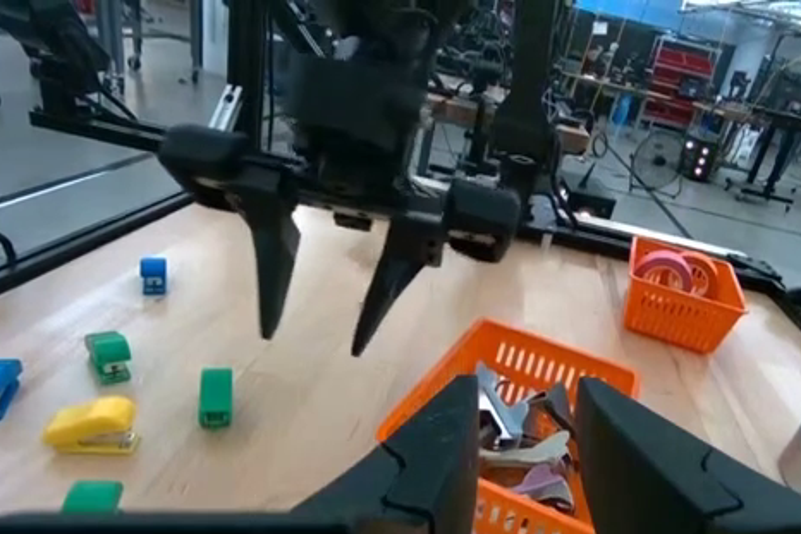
Which direction, right or left, would a robot push the pink tape roll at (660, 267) to get it to the yellow stapler?
[a] left
[b] right
Answer:
[a]
From the camera's viewpoint, does the yellow stapler sit closer or farther than the pink tape roll?
[a] farther
[b] closer
Answer:
[b]
Measured from the pink tape roll, is the yellow stapler up or down in the camera frame?
[a] down
[b] up
Answer:
[a]
If the gripper fingers can only open to 0.013 meters, is the yellow stapler narrow enough to fit between them?
[a] Yes
[b] No
Answer:
[b]
